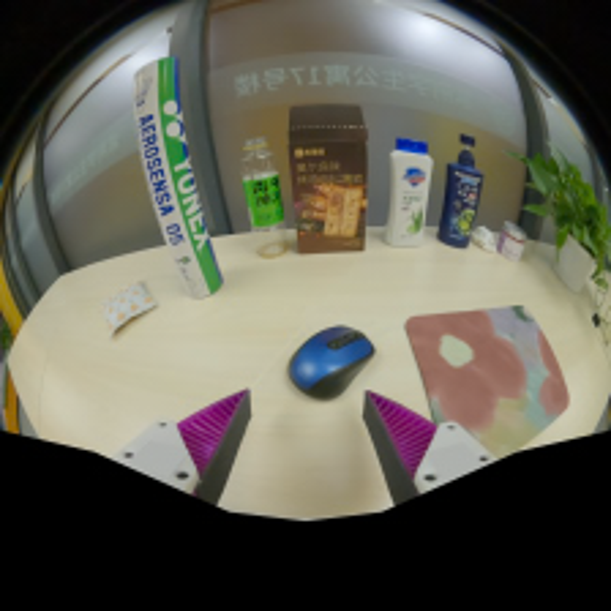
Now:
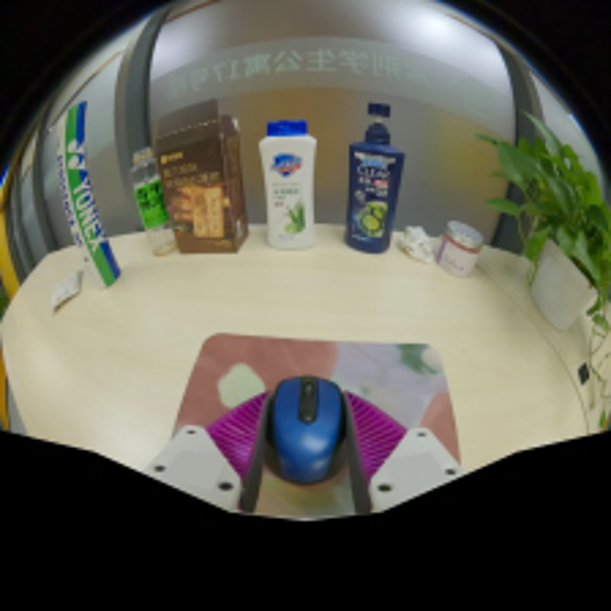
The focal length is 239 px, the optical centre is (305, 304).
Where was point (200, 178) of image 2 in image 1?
[341, 178]
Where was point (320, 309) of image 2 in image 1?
[462, 290]
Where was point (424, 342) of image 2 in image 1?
[520, 304]
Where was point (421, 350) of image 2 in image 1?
[521, 309]
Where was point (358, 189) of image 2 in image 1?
[456, 199]
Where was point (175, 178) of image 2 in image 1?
[312, 174]
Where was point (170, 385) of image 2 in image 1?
[400, 369]
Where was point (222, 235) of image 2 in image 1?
[353, 235]
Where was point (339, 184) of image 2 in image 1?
hidden
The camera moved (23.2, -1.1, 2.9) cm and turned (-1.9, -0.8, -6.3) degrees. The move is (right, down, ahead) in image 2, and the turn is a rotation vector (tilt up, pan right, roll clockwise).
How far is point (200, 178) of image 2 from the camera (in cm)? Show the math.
Match in image 1: (341, 178)
Lens distortion: too large to triangulate
Depth by eye ≈ 28.6 cm
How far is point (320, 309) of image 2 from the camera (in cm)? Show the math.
Match in image 1: (462, 290)
Lens distortion: too large to triangulate
Depth by eye ≈ 28.1 cm
